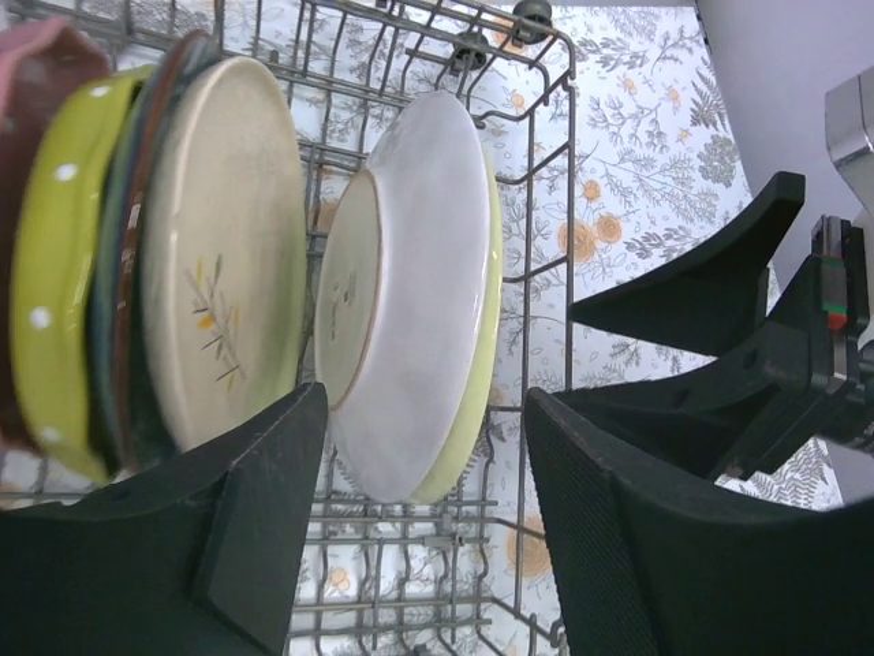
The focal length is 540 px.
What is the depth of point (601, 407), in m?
0.23
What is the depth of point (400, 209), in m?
0.23
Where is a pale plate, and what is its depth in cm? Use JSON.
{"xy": [402, 283], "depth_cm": 22.1}
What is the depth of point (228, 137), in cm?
23.5
